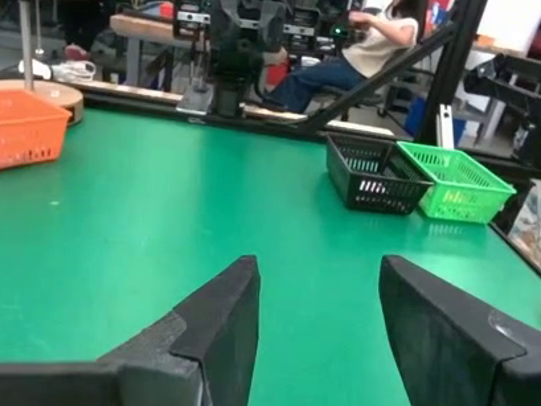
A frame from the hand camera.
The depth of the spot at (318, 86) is 2.326 m.
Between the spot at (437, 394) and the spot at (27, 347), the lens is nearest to the spot at (437, 394).
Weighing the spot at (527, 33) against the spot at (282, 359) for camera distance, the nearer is the spot at (282, 359).
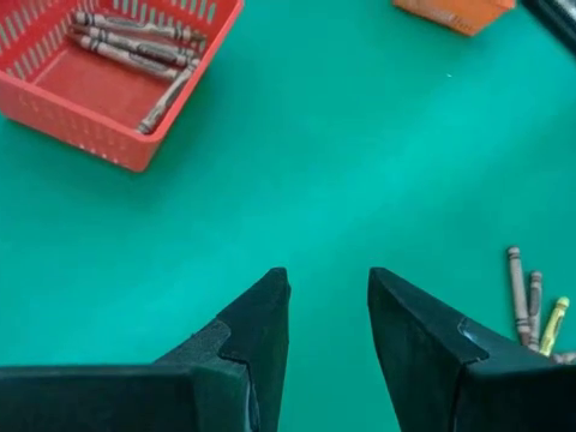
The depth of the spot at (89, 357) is 0.193 m.
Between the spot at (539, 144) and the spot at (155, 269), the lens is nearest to the spot at (155, 269).
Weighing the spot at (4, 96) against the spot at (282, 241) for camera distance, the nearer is the spot at (4, 96).
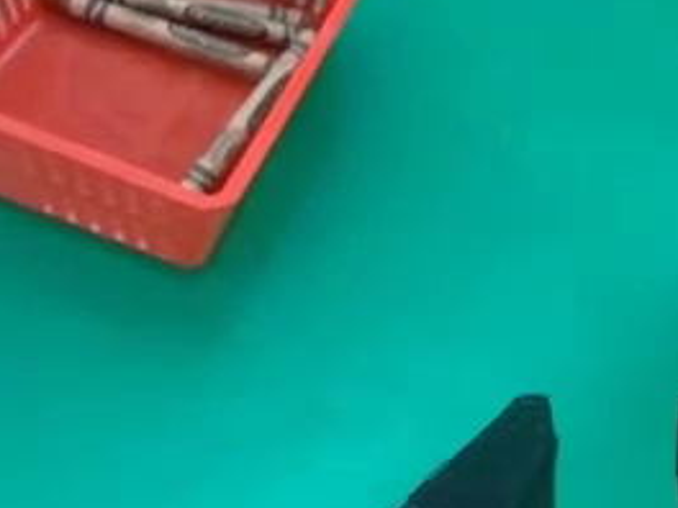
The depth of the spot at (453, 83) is 0.335 m.
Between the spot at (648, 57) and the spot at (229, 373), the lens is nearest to the spot at (229, 373).
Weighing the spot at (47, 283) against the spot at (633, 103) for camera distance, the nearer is the spot at (47, 283).
